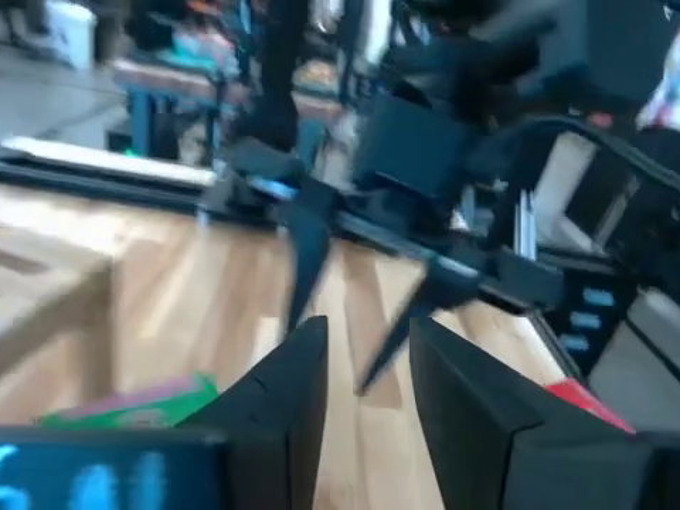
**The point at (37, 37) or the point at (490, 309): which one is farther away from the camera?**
the point at (37, 37)

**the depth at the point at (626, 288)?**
68.5cm

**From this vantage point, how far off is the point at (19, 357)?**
15.5cm

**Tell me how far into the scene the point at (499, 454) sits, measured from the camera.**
6.3cm

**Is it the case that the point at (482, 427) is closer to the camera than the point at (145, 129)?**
yep

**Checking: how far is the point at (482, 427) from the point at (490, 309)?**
51.0cm

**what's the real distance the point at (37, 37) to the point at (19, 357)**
578.8cm

